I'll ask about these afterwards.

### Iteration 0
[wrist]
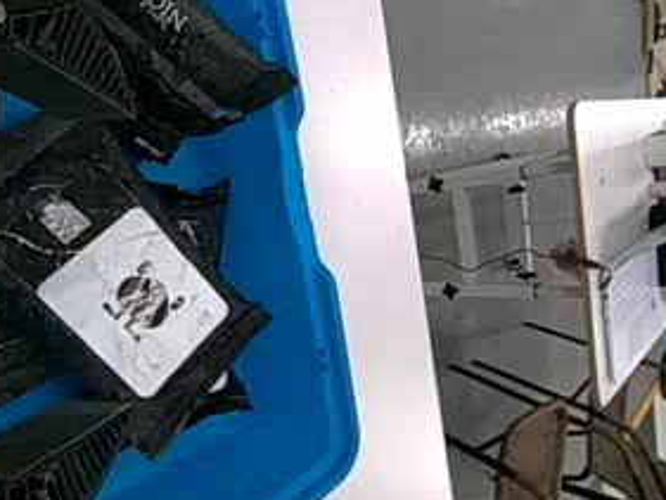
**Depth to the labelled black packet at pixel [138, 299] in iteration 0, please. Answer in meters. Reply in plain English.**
The z-distance from the camera to the labelled black packet at pixel [138, 299] in iteration 0 is 0.21 m.

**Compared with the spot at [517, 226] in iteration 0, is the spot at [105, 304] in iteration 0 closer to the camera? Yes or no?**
yes


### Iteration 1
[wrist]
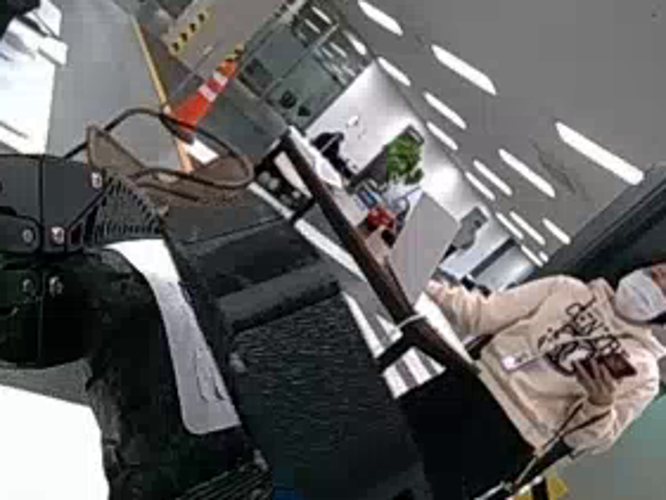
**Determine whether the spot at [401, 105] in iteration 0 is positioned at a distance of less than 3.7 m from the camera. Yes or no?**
yes

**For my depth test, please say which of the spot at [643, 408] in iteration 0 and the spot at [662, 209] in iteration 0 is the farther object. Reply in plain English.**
Of the pair the spot at [643, 408] in iteration 0 and the spot at [662, 209] in iteration 0, the one farther out is the spot at [643, 408] in iteration 0.


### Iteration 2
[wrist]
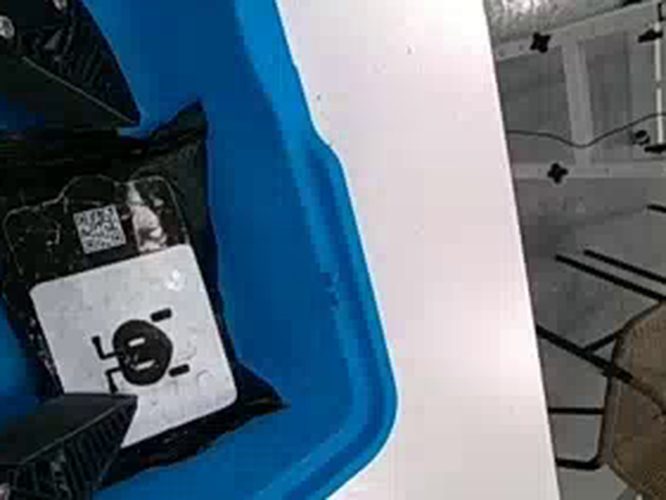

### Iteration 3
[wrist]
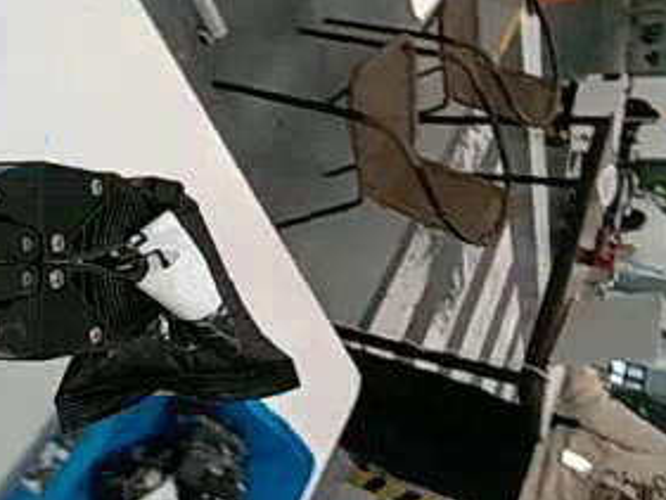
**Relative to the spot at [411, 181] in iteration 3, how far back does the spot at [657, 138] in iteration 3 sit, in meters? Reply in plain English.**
From the camera, the spot at [657, 138] in iteration 3 is more distant than the spot at [411, 181] in iteration 3 by 6.72 m.

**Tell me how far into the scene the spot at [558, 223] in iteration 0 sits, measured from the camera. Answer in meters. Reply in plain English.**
The distance between the camera and the spot at [558, 223] in iteration 0 comes out to 2.69 m.

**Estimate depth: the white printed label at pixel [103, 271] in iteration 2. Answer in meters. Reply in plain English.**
The camera sees the white printed label at pixel [103, 271] in iteration 2 at a depth of 0.17 m.

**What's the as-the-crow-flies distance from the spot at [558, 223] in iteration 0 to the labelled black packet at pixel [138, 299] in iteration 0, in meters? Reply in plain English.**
As the crow flies, the spot at [558, 223] in iteration 0 to the labelled black packet at pixel [138, 299] in iteration 0 is 2.78 m.

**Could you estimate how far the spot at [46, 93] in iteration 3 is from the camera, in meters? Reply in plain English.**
The camera is separated from the spot at [46, 93] in iteration 3 by 0.37 m.

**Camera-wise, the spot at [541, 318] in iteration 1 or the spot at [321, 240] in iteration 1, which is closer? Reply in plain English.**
Measured from the camera, the closer of the spot at [541, 318] in iteration 1 and the spot at [321, 240] in iteration 1 is the spot at [541, 318] in iteration 1.

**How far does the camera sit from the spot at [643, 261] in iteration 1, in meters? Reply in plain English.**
The estimated depth of the spot at [643, 261] in iteration 1 from the camera is 1.72 m.

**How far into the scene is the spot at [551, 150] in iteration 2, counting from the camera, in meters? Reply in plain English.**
Along the camera's viewing axis, the spot at [551, 150] in iteration 2 is 1.66 m out.

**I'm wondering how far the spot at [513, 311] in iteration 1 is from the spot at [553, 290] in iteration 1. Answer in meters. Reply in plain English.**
The segment joining the spot at [553, 290] in iteration 1 and the spot at [513, 311] in iteration 1 has a length of 0.15 m.

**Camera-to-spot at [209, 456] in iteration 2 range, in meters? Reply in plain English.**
In camera coordinates, the spot at [209, 456] in iteration 2 has a depth of 0.20 m.

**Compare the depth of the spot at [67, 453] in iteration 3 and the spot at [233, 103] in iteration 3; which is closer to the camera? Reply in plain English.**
Comparing the spot at [67, 453] in iteration 3 and the spot at [233, 103] in iteration 3, the smaller distance from the camera belongs to the spot at [67, 453] in iteration 3.

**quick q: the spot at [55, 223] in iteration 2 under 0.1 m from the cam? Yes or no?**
no

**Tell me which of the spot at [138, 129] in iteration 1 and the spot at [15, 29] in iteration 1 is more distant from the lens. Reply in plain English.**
Seen from the camera, of the spot at [138, 129] in iteration 1 and the spot at [15, 29] in iteration 1 the further one is the spot at [138, 129] in iteration 1.

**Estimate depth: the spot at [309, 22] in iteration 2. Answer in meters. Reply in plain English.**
The spot at [309, 22] in iteration 2 appears at a camera distance of 0.25 m.

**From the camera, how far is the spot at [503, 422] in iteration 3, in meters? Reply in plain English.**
The spot at [503, 422] in iteration 3 has a depth from the camera of 1.71 m.

